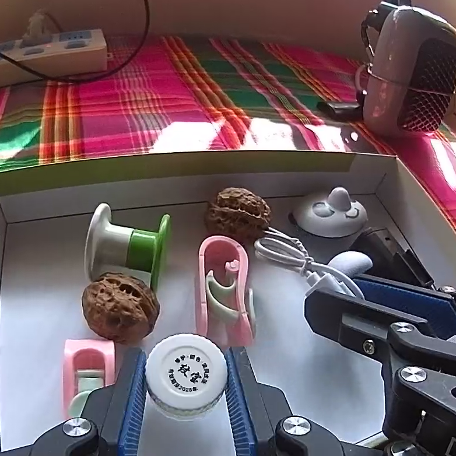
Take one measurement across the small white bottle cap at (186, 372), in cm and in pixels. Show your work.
Physical size ≈ 2.8 cm
Endpoints: (186, 333), (186, 418)
Apparent size = 418 − 333 = 85 px
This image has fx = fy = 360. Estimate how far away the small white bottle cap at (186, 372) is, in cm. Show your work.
Depth = focal length × physical size / apparent size = 360 × 2.8 / 85 = 11.9 cm
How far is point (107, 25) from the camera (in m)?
0.364
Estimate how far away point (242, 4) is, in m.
0.377
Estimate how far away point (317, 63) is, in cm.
39.9
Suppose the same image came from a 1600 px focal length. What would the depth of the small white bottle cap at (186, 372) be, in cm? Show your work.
Depth = focal length × physical size / apparent size = 1600 × 2.8 / 85 = 52.7 cm
